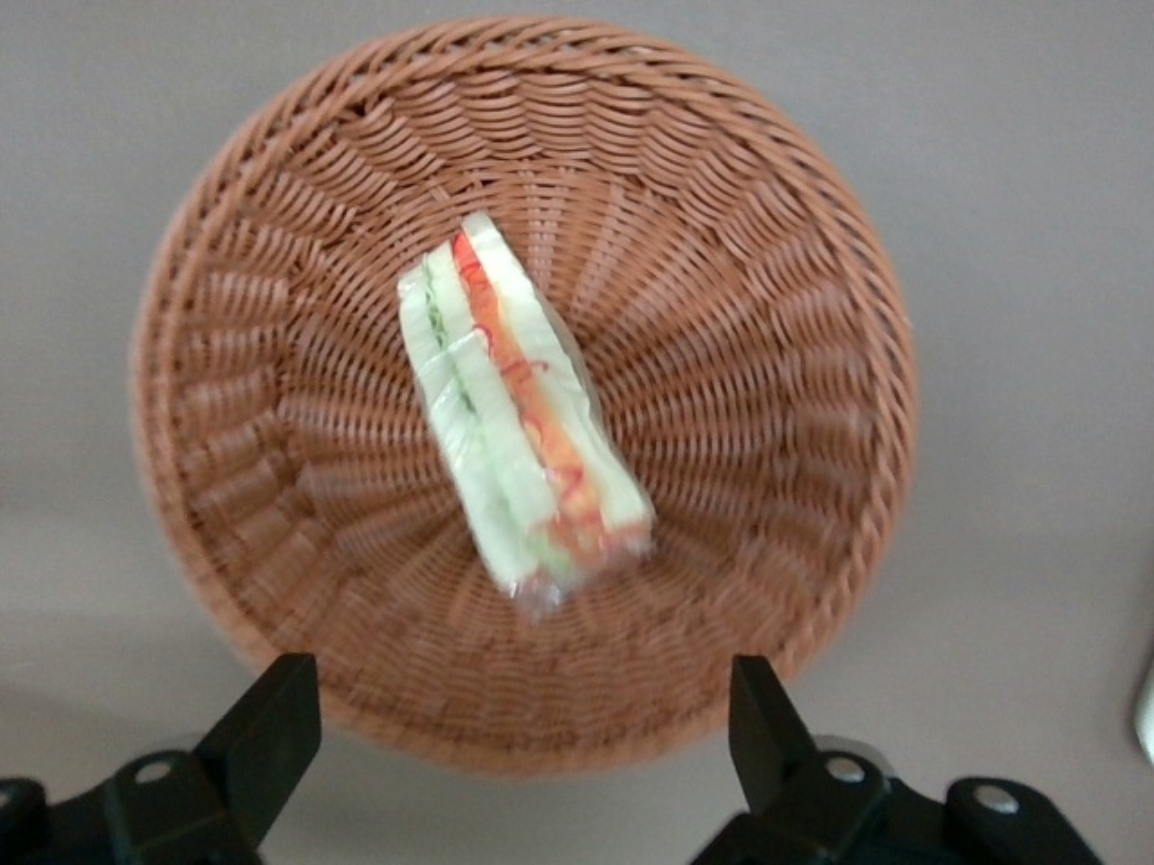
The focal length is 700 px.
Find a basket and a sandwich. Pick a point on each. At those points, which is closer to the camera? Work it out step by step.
Basket: at (776, 359), depth ≈ 29.1 cm
Sandwich: at (522, 426), depth ≈ 21.3 cm
Comparison: 21.3 < 29.1
Closer to the camera: sandwich
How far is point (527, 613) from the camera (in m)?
0.326
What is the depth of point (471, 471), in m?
0.216
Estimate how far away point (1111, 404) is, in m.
0.308
